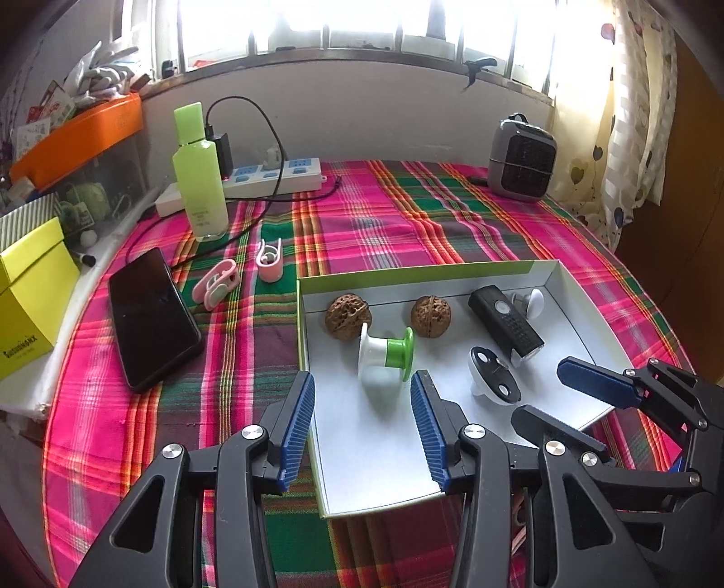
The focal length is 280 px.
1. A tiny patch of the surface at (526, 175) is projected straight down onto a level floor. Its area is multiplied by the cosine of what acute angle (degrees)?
85
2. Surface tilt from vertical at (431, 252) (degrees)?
90
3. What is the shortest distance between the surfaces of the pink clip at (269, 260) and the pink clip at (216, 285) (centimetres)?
2
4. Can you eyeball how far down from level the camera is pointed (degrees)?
45
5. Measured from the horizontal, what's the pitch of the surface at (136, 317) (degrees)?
3
